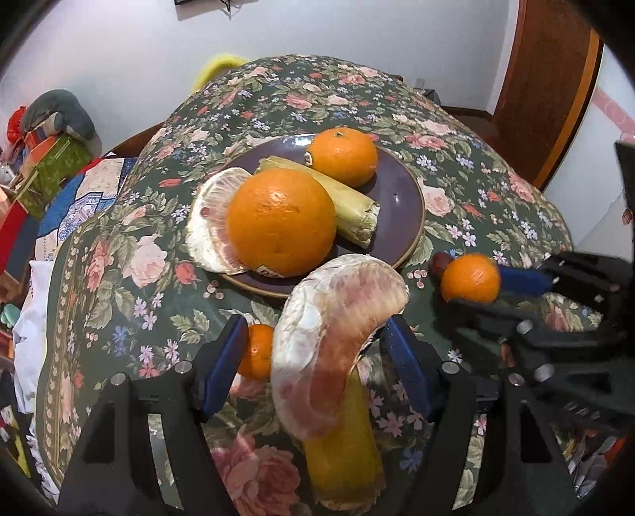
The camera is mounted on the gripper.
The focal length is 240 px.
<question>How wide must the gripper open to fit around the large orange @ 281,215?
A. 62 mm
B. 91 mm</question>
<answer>A</answer>
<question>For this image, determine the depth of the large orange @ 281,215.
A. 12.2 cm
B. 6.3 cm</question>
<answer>A</answer>
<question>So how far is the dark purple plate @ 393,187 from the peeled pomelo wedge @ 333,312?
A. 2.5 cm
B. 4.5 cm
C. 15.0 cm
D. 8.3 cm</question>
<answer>C</answer>
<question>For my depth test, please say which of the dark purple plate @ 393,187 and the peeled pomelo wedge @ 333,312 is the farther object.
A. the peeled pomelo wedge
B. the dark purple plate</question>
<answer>B</answer>
